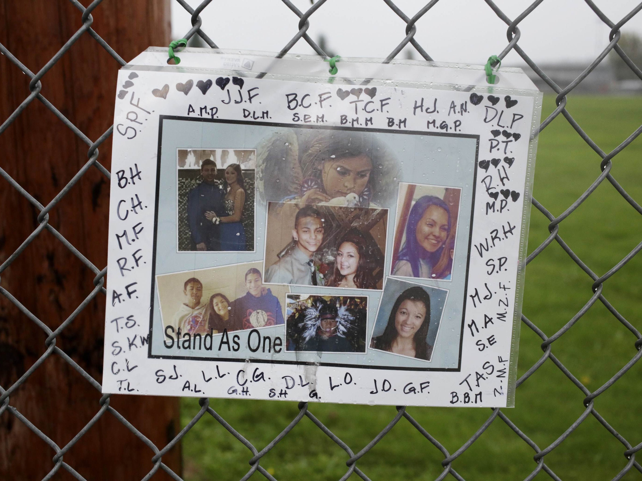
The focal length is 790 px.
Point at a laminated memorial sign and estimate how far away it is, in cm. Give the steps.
Position in the image: (318, 231)
Edges: (109, 231), (526, 231)
Apparent size = 526 - 109 = 417 px
True size ≈ 28.5 cm
Depth = focal length · true size / apparent size = 790 · 28.5 / 417 = 54.0 cm
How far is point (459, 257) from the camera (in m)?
0.550
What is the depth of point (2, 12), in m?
0.577
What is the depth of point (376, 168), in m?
0.536
